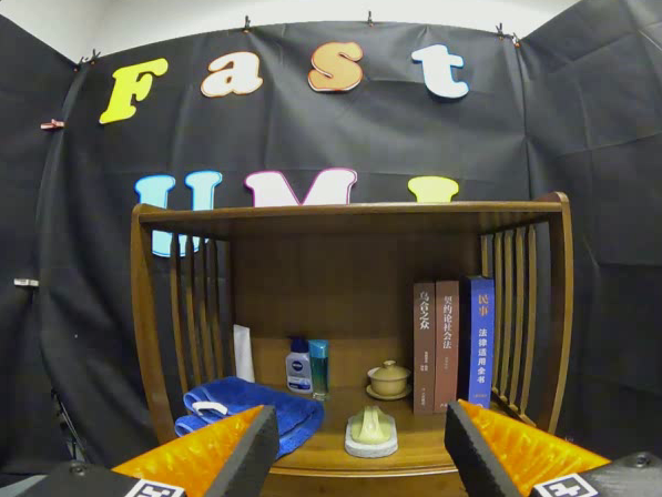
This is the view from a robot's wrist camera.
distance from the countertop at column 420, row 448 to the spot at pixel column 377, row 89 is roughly 47 inches
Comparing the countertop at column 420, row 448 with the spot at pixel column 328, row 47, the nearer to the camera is the countertop at column 420, row 448.
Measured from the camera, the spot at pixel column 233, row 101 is 46 inches away.
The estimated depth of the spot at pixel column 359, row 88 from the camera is 45 inches.
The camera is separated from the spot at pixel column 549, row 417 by 14 inches.
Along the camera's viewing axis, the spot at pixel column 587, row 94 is 33 inches out.
